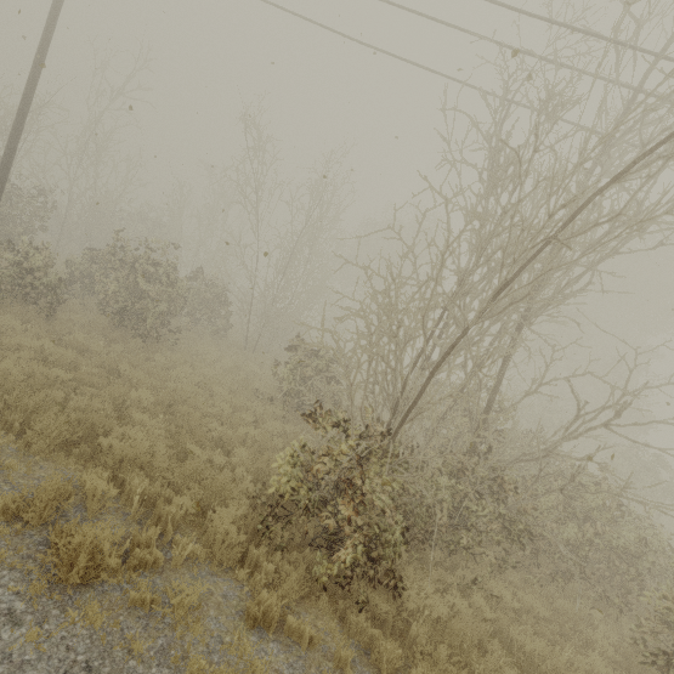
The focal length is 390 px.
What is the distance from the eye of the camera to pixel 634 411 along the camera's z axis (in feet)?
84.8

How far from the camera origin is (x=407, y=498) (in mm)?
8935

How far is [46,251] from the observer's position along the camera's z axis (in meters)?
12.1

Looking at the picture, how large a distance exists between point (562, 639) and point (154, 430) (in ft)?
28.6

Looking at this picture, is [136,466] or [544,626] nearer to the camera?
[136,466]

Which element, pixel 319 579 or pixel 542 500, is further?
pixel 542 500

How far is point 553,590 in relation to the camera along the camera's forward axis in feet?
28.5

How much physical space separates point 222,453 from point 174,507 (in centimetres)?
272

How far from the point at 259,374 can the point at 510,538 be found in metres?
9.95

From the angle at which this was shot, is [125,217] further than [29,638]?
Yes

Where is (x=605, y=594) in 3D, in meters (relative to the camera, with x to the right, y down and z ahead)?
(6.14, 5.94, 9.17)

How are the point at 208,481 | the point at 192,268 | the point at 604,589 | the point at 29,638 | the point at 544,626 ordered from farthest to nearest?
the point at 192,268 > the point at 604,589 > the point at 544,626 > the point at 208,481 > the point at 29,638

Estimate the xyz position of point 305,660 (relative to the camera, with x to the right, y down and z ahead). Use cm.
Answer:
(-40, 397, 467)

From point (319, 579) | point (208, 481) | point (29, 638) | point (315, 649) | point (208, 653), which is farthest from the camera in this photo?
point (208, 481)

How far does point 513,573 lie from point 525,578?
675 millimetres

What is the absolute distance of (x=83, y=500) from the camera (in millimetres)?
5599

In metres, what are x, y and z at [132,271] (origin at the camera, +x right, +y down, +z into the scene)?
(-7.78, -2.47, 14.39)

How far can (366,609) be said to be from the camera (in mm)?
6011

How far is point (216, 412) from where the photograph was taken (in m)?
10.6

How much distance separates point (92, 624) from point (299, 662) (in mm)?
2410

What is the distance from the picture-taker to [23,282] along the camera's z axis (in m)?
11.4

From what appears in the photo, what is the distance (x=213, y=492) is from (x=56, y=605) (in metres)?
2.88
